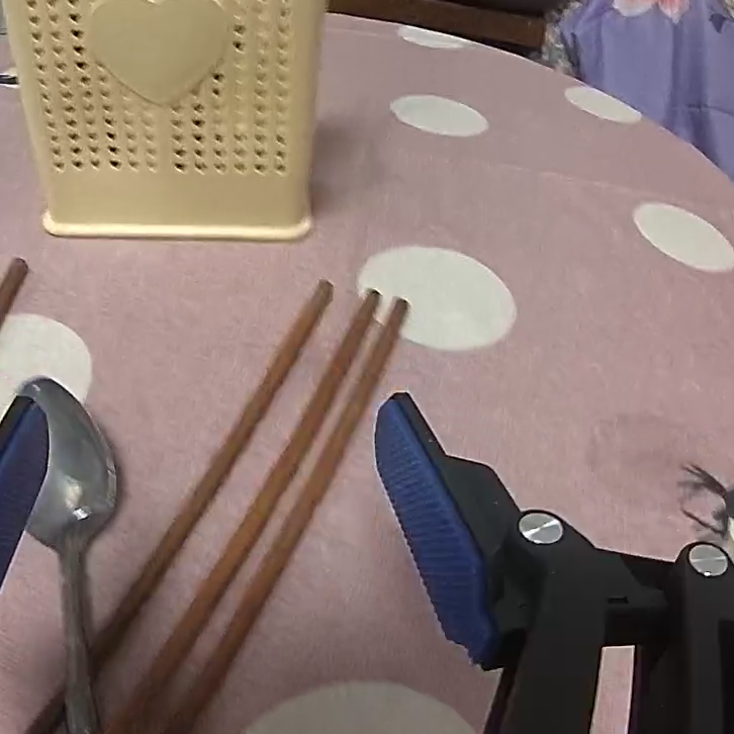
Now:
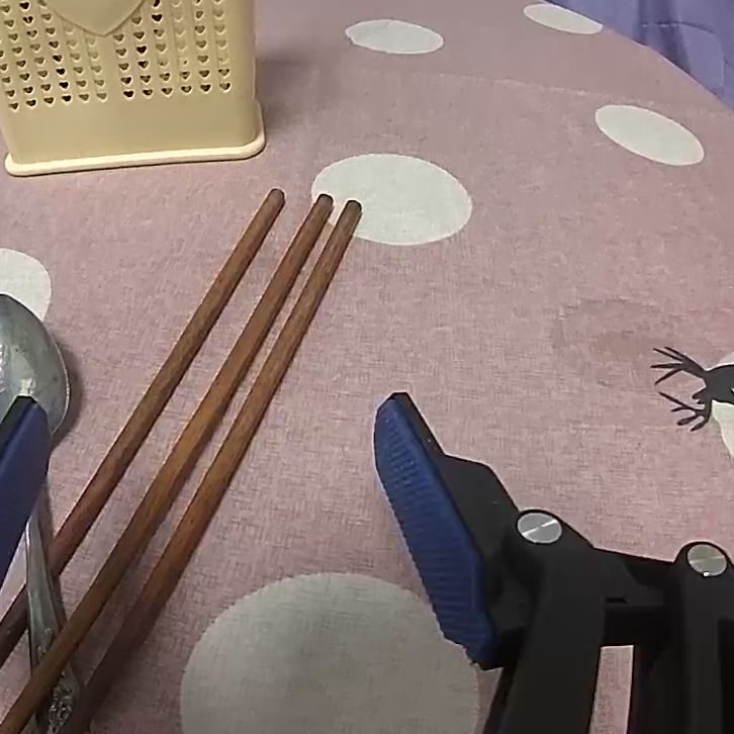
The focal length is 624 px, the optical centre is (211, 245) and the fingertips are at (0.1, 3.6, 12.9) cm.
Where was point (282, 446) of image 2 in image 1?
[325, 555]
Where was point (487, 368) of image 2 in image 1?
[526, 485]
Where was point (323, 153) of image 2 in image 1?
[370, 242]
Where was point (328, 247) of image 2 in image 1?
[375, 348]
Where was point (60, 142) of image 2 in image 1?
[103, 206]
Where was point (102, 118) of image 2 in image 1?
[150, 188]
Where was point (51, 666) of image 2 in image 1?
out of view
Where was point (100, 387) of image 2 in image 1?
[144, 482]
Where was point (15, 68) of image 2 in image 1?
[64, 127]
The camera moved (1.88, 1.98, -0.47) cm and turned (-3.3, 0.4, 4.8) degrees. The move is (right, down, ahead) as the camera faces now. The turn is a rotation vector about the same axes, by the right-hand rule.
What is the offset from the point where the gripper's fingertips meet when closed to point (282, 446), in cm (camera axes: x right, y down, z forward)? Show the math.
Match in image 1: (325, 555)
Lens distortion: too large to triangulate
Estimated depth ≈ 17.4 cm
Right of the camera ≈ 2.1 cm
Down from the camera ≈ 5.9 cm
Offset = (right, down, depth) - fingertips = (2.1, 5.9, 17.4) - (0.1, 3.6, 12.9) = (2.0, 2.3, 4.5) cm
If I closed now, would that point be between the fingertips? no
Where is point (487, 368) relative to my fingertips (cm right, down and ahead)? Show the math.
Match in image 1: (526, 485)
Lens distortion: too large to triangulate
Estimated depth ≈ 18.7 cm
Right of the camera ≈ 9.0 cm
Down from the camera ≈ 4.0 cm
Offset = (right, down, depth) - fingertips = (9.0, 4.0, 18.7) - (0.1, 3.6, 12.9) = (8.9, 0.4, 5.8) cm
If I closed now, would that point be between the fingertips? no
